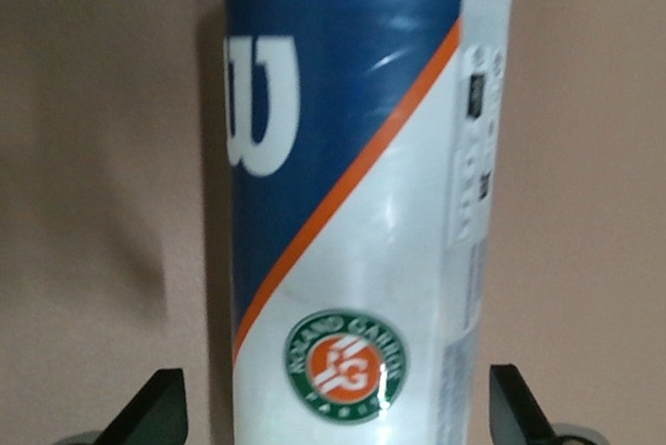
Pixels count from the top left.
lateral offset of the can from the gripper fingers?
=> right by 7 mm
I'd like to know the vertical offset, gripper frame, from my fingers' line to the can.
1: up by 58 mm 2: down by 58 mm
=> 1
